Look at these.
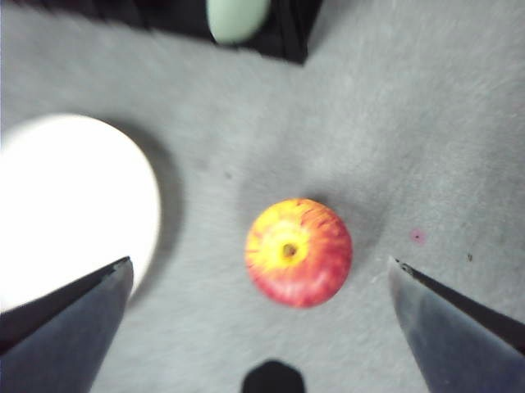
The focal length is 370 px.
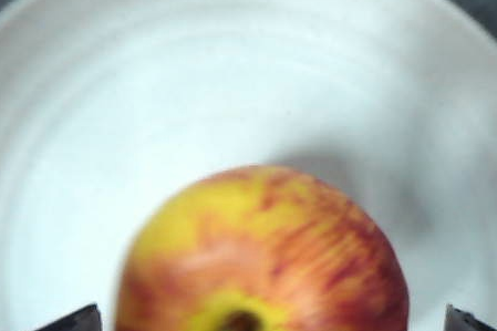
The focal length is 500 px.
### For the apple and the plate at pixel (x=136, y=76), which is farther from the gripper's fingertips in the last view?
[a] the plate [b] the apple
a

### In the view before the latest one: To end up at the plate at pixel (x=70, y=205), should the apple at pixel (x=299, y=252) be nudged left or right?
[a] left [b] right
a

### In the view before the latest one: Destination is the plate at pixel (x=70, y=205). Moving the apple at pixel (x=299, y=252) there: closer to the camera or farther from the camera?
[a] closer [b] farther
b

